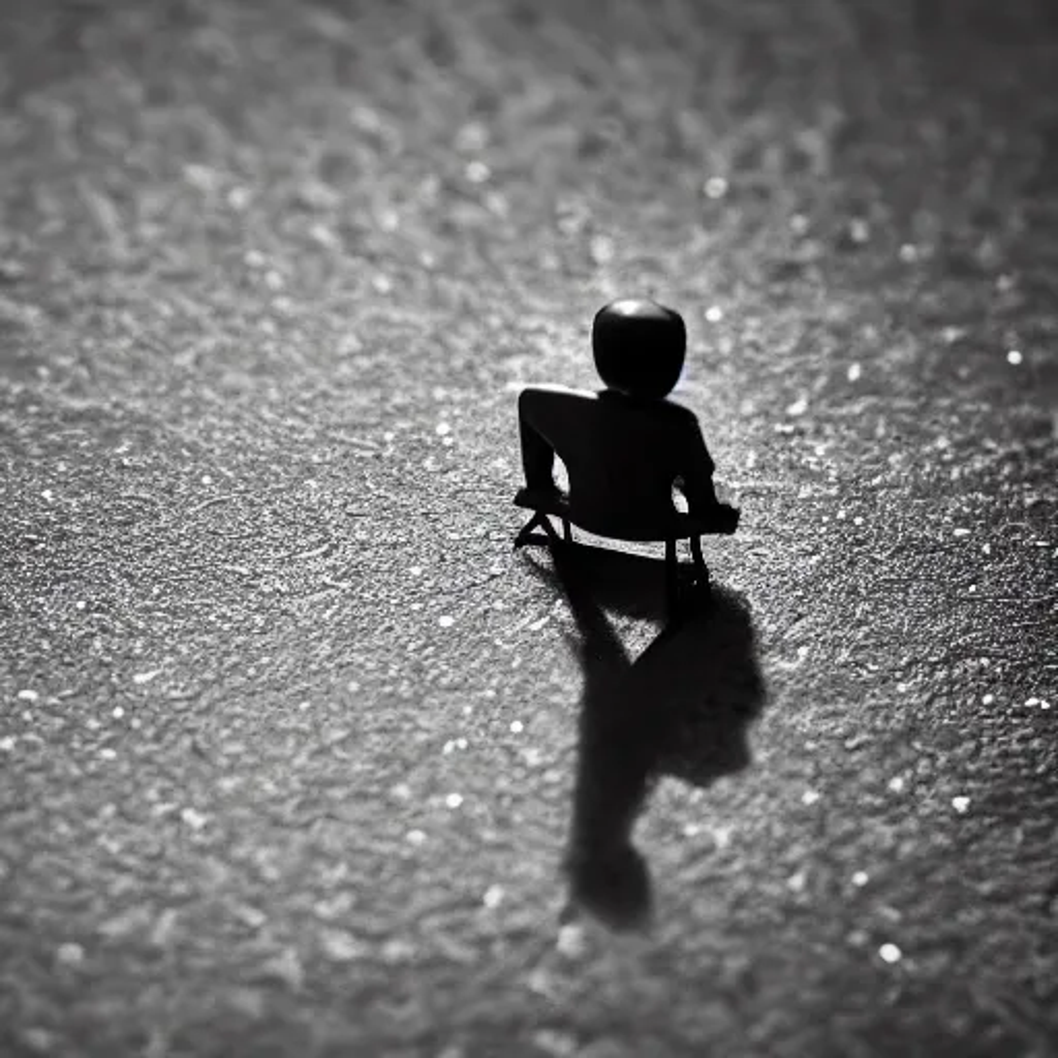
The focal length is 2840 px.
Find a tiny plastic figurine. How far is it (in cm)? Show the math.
Pixel: (623, 443)
Edges: (614, 302), (672, 608)
Span in pixels = √((672 − 614)² + (608 − 302)²) = 311 px
Physical span ≈ 3.0 cm
Distance = focal length × physical span / span in pixels = 2840 × 3.0 / 311 = 27.4 cm
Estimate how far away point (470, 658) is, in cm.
28.0
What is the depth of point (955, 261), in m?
0.346
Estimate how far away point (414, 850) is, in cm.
25.9
